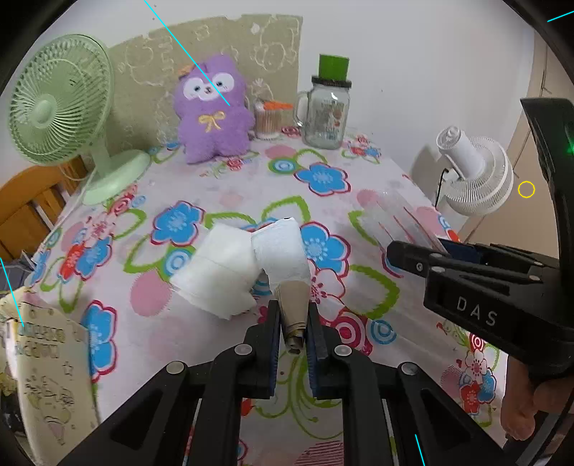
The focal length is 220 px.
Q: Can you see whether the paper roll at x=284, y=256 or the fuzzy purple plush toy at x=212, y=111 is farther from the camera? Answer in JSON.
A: {"value": "fuzzy purple plush toy"}
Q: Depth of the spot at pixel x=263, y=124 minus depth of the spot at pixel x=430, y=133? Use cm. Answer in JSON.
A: {"value_cm": -16.5}
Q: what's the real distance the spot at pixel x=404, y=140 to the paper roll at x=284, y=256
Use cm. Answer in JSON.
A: {"value_cm": 65.6}
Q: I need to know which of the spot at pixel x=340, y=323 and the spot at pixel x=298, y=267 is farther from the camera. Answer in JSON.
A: {"value": "spot at pixel x=340, y=323"}
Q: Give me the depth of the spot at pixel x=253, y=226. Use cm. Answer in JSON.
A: {"value_cm": 25.0}
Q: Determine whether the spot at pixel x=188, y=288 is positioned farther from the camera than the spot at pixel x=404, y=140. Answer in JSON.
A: {"value": false}
